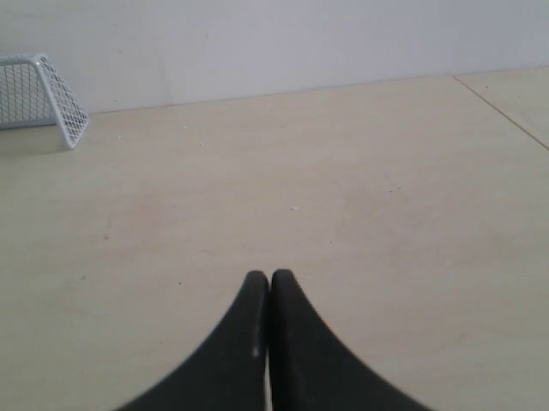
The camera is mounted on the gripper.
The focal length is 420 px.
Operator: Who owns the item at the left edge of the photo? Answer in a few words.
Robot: Can't tell from the photo.
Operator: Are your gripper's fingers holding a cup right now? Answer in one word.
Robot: No
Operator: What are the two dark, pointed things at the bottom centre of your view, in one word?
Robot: Fingers
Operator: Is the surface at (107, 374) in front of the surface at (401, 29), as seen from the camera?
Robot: yes
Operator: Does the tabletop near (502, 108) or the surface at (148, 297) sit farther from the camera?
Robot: tabletop near (502, 108)
